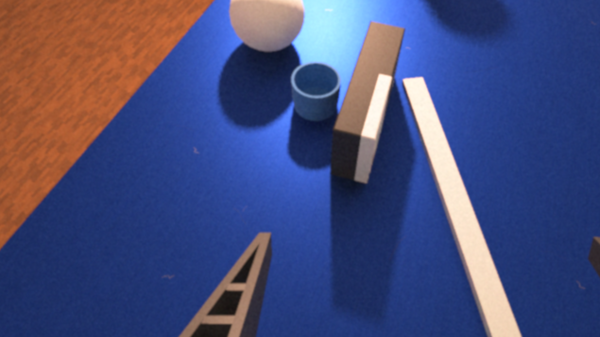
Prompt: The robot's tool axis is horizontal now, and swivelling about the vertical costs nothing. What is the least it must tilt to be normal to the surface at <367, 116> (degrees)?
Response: 90

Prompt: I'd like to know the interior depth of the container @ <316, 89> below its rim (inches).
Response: 1

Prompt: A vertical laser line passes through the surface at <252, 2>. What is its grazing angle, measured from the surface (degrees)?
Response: 53

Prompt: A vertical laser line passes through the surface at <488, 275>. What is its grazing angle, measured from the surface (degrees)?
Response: 90

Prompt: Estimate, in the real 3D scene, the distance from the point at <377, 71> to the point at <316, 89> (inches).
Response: 3

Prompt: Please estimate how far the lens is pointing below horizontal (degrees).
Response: 58

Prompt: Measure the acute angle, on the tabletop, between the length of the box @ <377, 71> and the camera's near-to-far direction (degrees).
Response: 19

